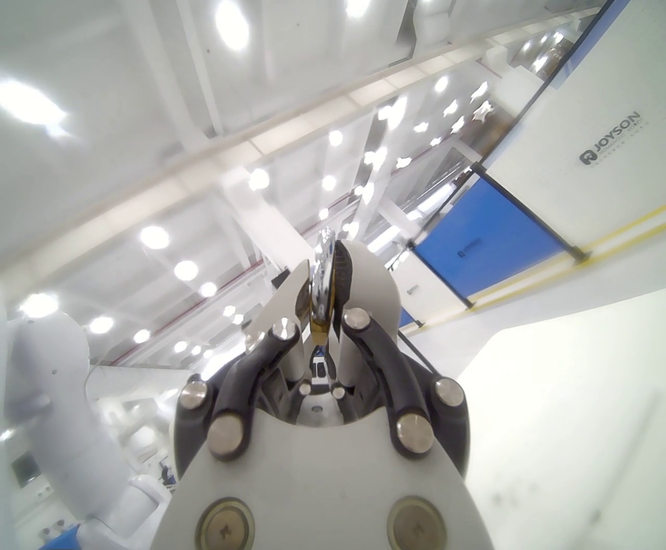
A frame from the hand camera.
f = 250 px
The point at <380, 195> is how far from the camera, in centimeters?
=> I'd say 590.4 centimeters.
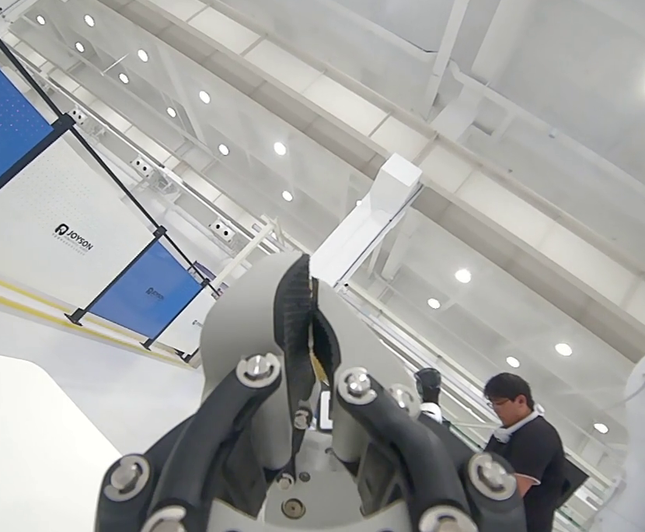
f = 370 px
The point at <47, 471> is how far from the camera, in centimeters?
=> I'd say 40.8 centimeters.
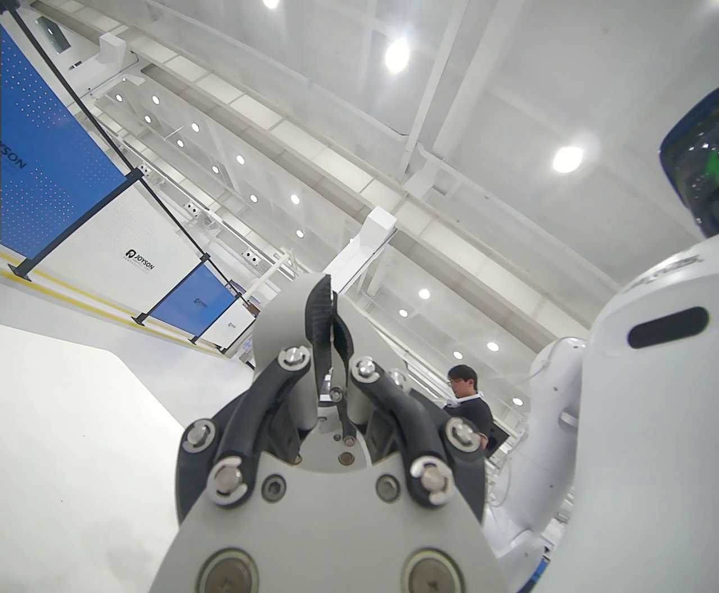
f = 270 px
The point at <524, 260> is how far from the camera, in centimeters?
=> I'd say 460.5 centimeters.
